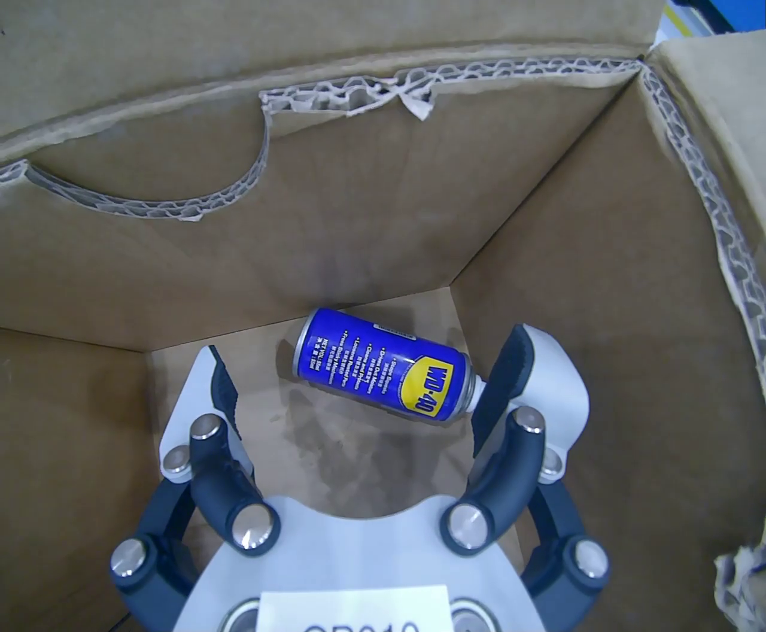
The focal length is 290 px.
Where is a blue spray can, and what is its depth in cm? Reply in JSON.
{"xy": [383, 374], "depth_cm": 15.3}
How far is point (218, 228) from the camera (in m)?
0.094
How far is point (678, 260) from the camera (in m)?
0.068
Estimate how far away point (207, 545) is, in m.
0.174
